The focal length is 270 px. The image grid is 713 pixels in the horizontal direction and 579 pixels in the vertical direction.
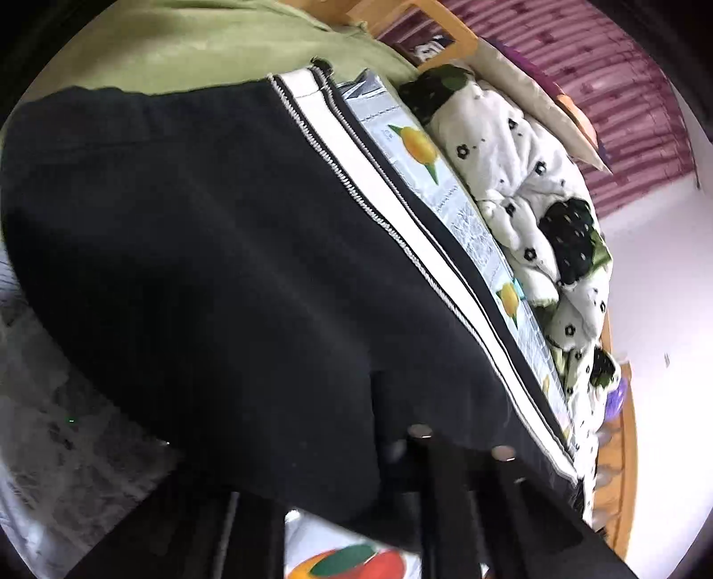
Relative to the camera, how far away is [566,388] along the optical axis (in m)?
0.617

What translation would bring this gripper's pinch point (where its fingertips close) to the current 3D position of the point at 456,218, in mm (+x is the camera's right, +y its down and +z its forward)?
(124, -142, 165)

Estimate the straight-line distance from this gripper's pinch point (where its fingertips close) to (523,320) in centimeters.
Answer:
38.3

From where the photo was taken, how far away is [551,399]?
45.4 centimetres

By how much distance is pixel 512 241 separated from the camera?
0.418 metres

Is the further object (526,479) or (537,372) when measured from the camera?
(537,372)

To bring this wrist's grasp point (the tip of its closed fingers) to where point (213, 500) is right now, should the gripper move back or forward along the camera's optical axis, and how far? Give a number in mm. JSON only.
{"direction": "back", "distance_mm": 80}

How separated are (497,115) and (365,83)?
0.807ft

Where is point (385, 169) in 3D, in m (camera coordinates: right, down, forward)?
(0.025, -0.106, 0.187)

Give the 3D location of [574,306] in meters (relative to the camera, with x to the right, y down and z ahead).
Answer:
(0.463, -0.007, 0.435)

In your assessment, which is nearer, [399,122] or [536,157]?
[399,122]

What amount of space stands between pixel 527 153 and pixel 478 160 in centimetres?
9.4

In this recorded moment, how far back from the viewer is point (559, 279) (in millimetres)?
419

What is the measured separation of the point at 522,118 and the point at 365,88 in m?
0.309

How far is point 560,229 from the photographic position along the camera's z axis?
0.371m

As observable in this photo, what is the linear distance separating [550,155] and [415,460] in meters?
0.521

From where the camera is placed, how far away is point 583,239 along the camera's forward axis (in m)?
0.359

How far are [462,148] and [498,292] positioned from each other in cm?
25.0

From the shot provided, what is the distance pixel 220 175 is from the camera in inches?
4.19

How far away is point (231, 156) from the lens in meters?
0.111

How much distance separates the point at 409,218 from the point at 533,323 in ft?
1.268

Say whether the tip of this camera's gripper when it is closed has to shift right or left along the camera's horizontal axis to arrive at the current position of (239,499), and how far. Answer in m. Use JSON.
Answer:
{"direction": "left", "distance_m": 0.028}

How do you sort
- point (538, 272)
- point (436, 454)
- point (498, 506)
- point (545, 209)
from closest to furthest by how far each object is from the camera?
point (498, 506), point (436, 454), point (545, 209), point (538, 272)

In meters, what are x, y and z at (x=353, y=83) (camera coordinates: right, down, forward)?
(0.001, -0.254, 0.232)

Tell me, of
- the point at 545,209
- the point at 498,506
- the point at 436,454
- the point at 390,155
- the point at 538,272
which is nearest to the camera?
the point at 498,506

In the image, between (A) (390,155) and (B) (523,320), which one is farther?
(B) (523,320)

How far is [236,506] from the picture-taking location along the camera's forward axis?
50 millimetres
